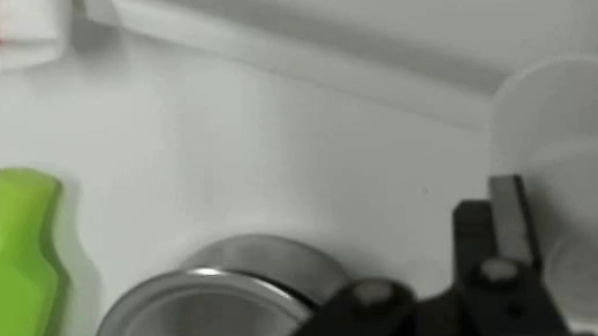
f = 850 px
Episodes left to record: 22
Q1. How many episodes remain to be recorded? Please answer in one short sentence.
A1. There are 22 episodes left to record.

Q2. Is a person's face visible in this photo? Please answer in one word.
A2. No

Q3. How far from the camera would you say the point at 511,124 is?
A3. about 18.6 cm

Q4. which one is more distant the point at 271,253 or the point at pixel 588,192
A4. the point at 271,253

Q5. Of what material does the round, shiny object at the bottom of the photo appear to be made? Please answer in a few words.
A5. Silver-coloured metal

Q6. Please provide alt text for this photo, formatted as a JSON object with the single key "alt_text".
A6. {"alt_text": "A view from a gripper above a white surface, showing a round metallic object, a bright green item and a whitish rounded object."}

